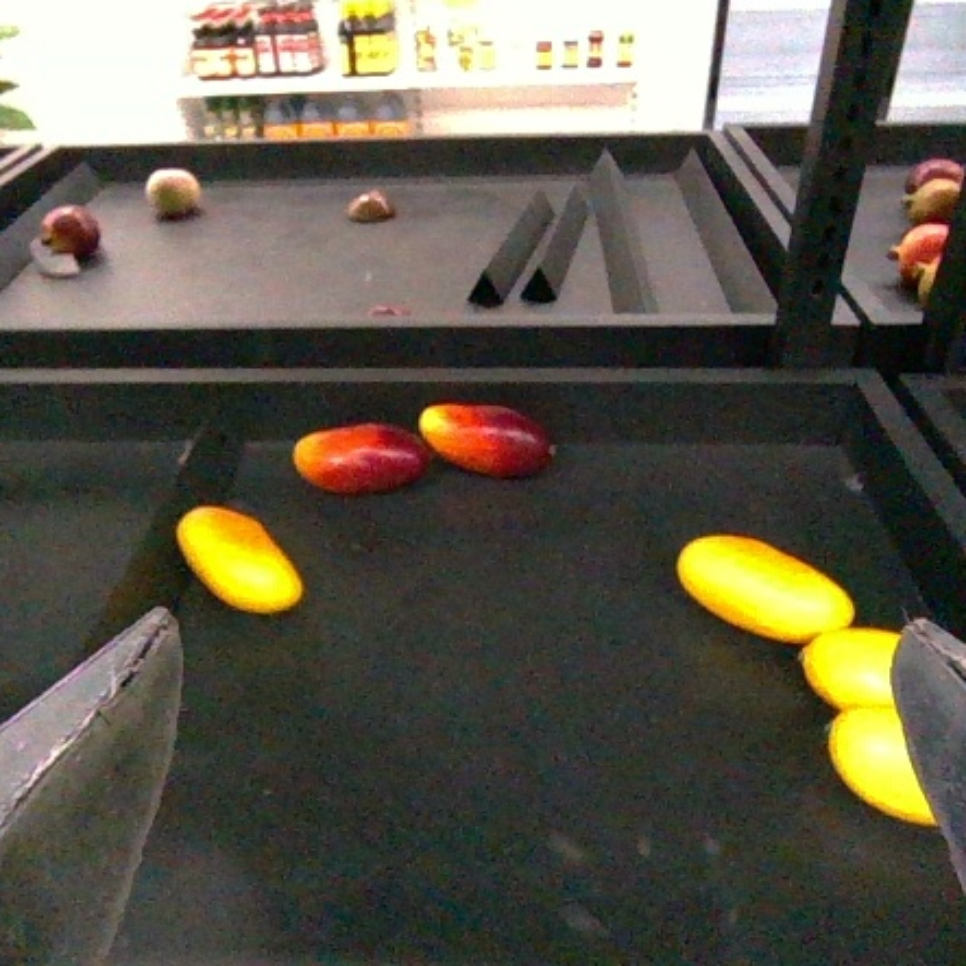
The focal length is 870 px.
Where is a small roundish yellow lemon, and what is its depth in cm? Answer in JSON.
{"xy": [868, 749], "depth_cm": 50.5}
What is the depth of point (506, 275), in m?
1.152
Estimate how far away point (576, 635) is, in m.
0.640
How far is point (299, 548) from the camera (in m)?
0.727
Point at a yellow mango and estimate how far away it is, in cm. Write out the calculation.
Position in the image: (762, 589)
Edge pixels: (683, 548), (833, 628)
Apparent size = sqrt((833 - 683)^2 + (628 - 548)^2) = 170 px
Actual size: about 11.7 cm
Distance from the camera = focal length * actual size / apparent size = 870 * 11.7 / 170 = 59.9 cm
